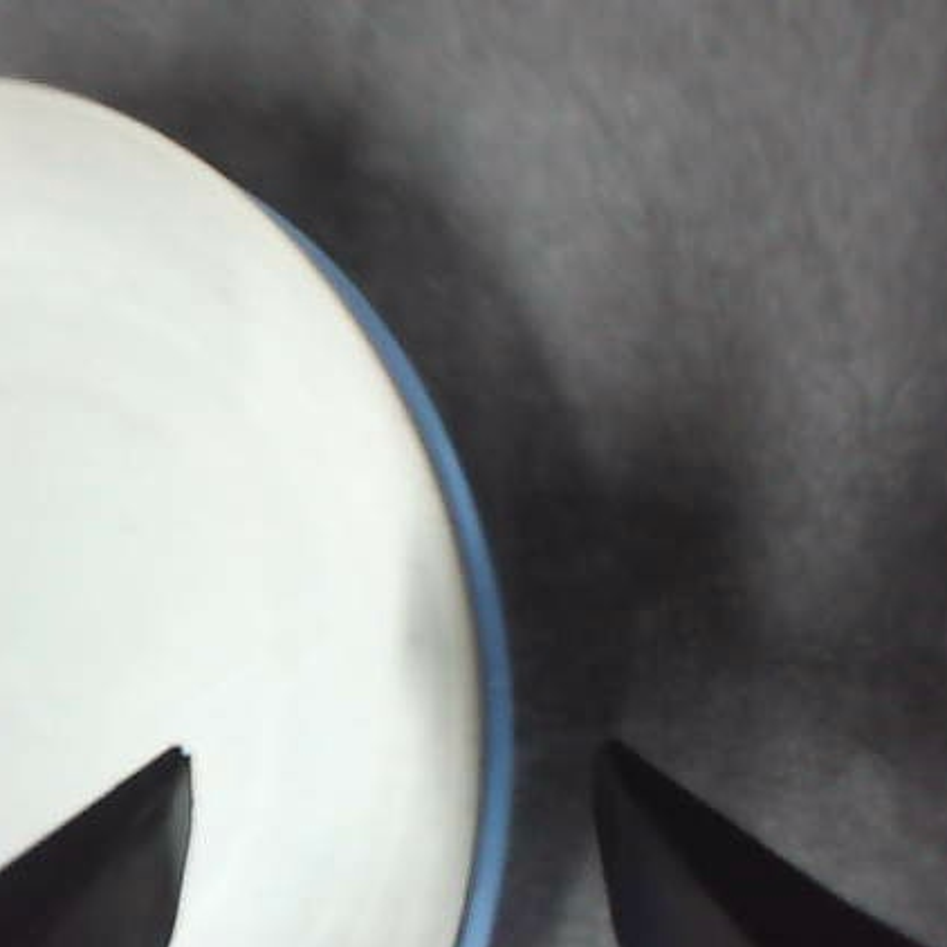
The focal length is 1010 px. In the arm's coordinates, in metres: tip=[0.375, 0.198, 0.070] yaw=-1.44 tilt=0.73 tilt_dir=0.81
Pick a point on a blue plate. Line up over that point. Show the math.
Blue plate: at (488, 676)
Spot straight below the gripper: (455, 773)
Gap right in the image ≈ 0.007 m
Gap up in the image ≈ 0.013 m
Image right, in the arm's axes = (cos(yaw), sin(yaw)) = (cos(-1.44), sin(-1.44)) = (0.130, -0.991)
Image up, in the arm's axes = (-sin(yaw), cos(yaw)) = (0.991, 0.130)
Move = gap right × image right + gap up × image up = 0.007 × (0.130, -0.991) + 0.013 × (0.991, 0.130) = (0.014, -0.005) m
Goal = tip + move = (0.375, 0.198) + (0.014, -0.005) = (0.389, 0.193) m
Length of the move = √(0.014² + (-0.005)²) = 0.015 m
Lined up before moving (within 0.02 m)? 0.015 < 0.02, so yes
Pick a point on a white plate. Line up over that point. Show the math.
White plate: at (37, 541)
Spot straight below the gripper: (455, 773)
Gap right in the image ≈ -0.087 m
Gap up in the image ≈ 0.039 m
Image right, in the arm's axes = (cos(yaw), sin(yaw)) = (cos(-1.44), sin(-1.44)) = (0.130, -0.991)
Image up, in the arm's axes = (-sin(yaw), cos(yaw)) = (0.991, 0.130)
Move = gap right × image right + gap up × image up = -0.087 × (0.130, -0.991) + 0.039 × (0.991, 0.130) = (0.027, 0.091) m
Goal = tip + move = (0.375, 0.198) + (0.027, 0.091) = (0.402, 0.289) m
Length of the move = √(0.027² + 0.091²) = 0.095 m
Lined up before moving (within 0.02 m)? 0.095 ≥ 0.02, so no
